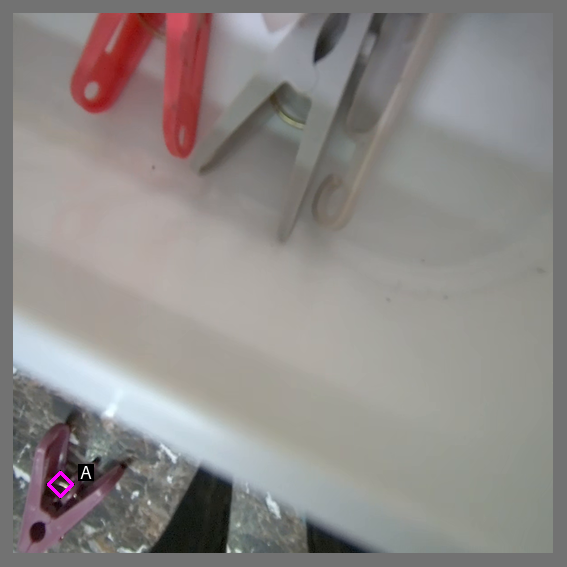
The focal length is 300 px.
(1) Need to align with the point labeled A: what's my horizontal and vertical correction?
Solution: 80mm left and 29mm down
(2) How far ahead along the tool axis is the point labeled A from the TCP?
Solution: 8mm
